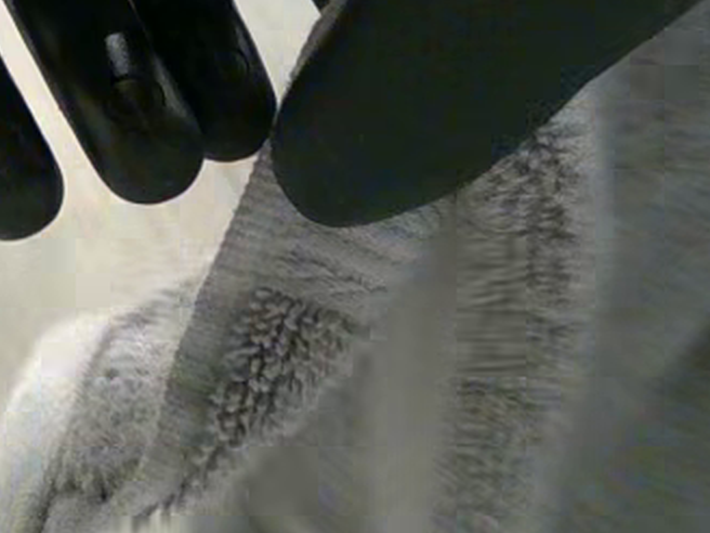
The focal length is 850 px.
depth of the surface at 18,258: 23.8 inches
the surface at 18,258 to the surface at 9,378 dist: 3.5 inches
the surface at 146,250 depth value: 24.6 inches
